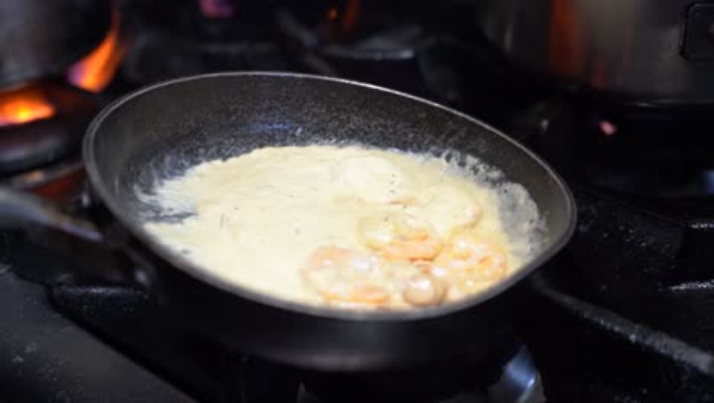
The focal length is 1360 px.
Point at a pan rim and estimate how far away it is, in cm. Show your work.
Location: (298, 306)
Edges: (87, 173), (559, 251)
Size in pixels = sqrt((559 - 87)**2 + (251 - 173)**2) = 478 px
True size ~ 23.7 cm
Distance from the camera = focal length * true size / size in pixels = 1360 * 23.7 / 478 = 67.4 cm
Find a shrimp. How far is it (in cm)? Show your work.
Location: (345, 277)
Edges: (305, 263), (391, 293)
Size in pixels = sqrt((391 - 305)**2 + (293 - 263)**2) = 91 px
True size ~ 4.9 cm
Distance from the camera = focal length * true size / size in pixels = 1360 * 4.9 / 91 = 73.2 cm
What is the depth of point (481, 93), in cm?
106.4
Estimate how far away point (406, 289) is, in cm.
71.8
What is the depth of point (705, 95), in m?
0.876
